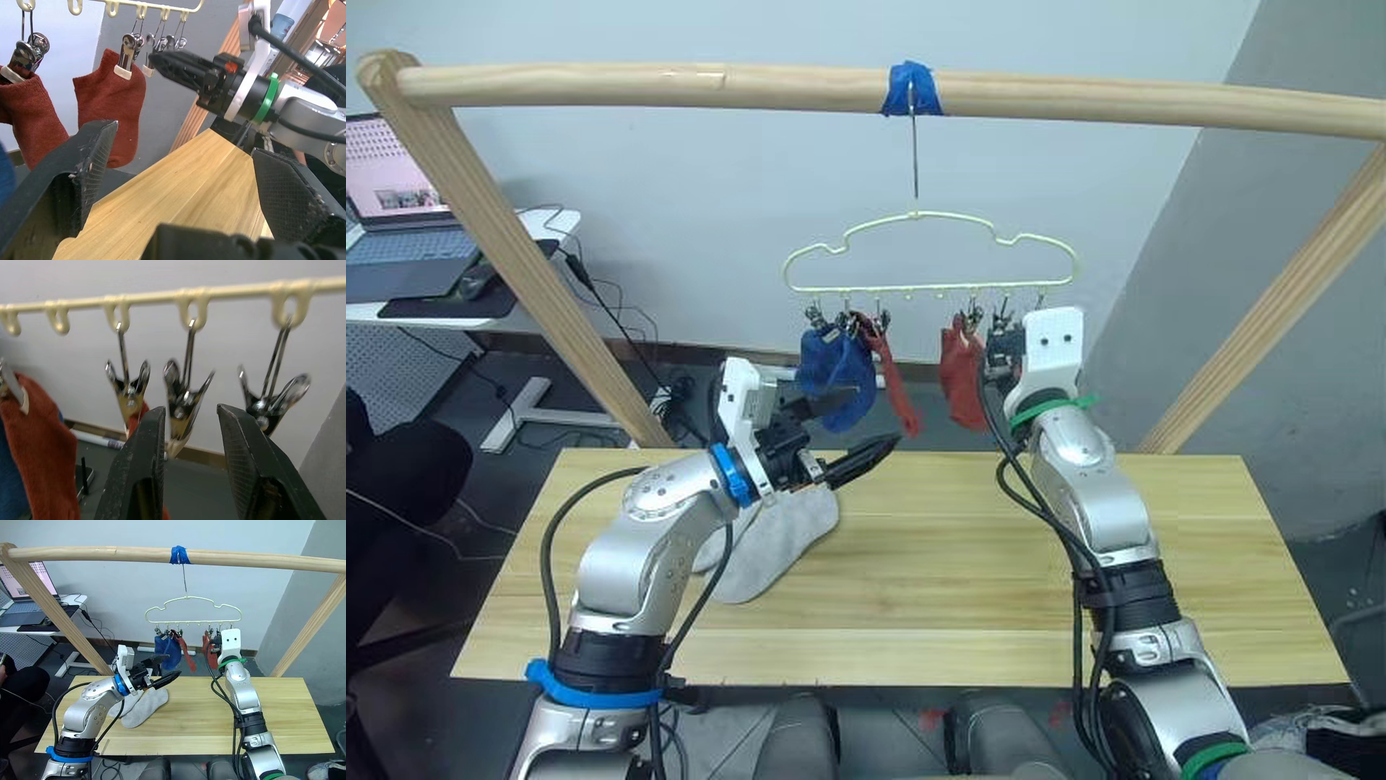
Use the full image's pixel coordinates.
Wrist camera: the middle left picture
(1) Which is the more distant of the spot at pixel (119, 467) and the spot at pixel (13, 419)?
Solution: the spot at pixel (13, 419)
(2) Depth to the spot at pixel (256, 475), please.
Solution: 2.4 in
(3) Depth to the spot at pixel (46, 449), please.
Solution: 7.9 in
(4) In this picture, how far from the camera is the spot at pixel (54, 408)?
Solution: 8.7 in
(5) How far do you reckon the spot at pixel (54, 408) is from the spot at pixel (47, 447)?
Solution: 1.6 in
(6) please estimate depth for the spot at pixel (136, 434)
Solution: 3.0 in
